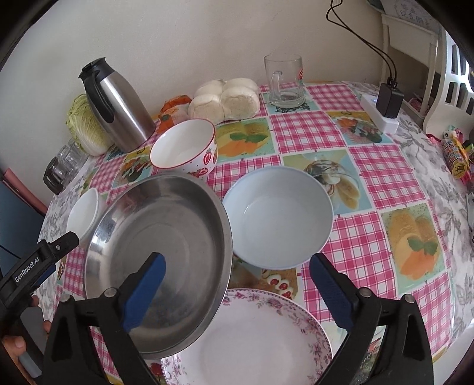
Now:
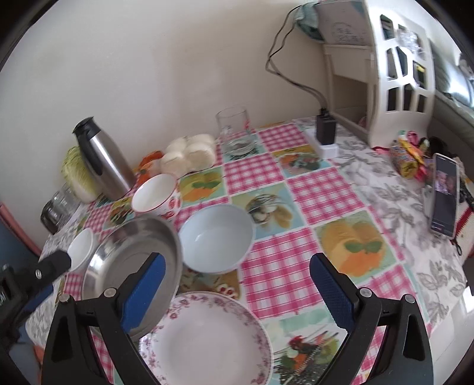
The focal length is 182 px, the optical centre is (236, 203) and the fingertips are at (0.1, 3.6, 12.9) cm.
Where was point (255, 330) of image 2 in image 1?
[314, 339]
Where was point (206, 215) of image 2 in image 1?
[260, 178]
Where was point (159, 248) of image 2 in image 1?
[186, 218]
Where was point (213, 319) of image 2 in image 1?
[263, 323]
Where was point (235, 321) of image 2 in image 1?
[290, 327]
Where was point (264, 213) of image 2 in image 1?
[327, 184]
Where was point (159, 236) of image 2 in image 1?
[188, 202]
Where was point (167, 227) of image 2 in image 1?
[203, 190]
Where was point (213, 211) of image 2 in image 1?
[271, 174]
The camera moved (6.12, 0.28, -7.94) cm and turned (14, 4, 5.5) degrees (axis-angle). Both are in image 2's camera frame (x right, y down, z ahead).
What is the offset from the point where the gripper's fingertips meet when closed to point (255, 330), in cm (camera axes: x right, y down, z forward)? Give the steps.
Same point in image 1: (314, 339)
Lens distortion: too large to triangulate
Estimated depth ≈ 17.9 cm
Right of the camera ≈ 2.3 cm
Down from the camera ≈ 15.2 cm
Offset = (right, down, depth) − fingertips = (2.3, 15.2, 17.9) − (0.1, 3.6, 12.9) = (2.2, 11.6, 5.0) cm
Is that point where the fingertips would close? no
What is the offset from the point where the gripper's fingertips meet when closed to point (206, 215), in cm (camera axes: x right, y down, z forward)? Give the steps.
Same point in image 1: (260, 178)
Lens distortion: small
Corrected for the turn = (260, 178) rotated by (-14, -4, -5.5) degrees = (247, 221)
Parallax in x = 247 − 206 = 41 px
Pixels from centre = 247 − 236 = 11 px
Depth = (focal length × move right − pixels from centre × move ahead) ÷ parallax = (182 × 6.12 − 11 × (-7.94)) ÷ 41 = (1113.84 − (-87.34)) ÷ 41 = 1201.18 ÷ 41 = 29.3 cm
Right of the camera = (x − centre x) × depth ÷ focal length = (206 − 236) × 29.3 ÷ 182 = -4.8 cm
Down from the camera = (y − centre y) × depth ÷ focal length = (215 − 203) × 29.3 ÷ 182 = 1.9 cm
Offset = (right, down, depth) − fingertips = (-4.8, 1.9, 29.3) − (0.1, 3.6, 12.9) = (-4.9, -1.7, 16.4) cm
Is that point where the fingertips would close? no
